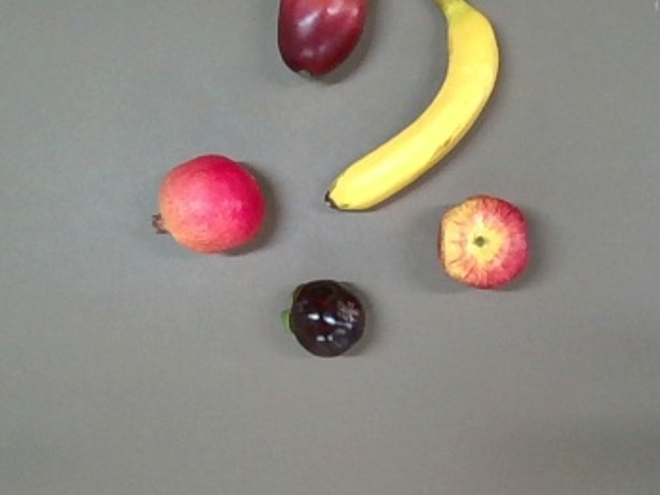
(1) Let me know whether the apple located at [485, 242] exceeds 30 millimetres in width.
Solution: Yes.
(2) Give me the direct distance from the fruits located at [330, 320] to the banana located at [428, 111]. Tell me briefly.
Solution: Straight line: 176 millimetres.
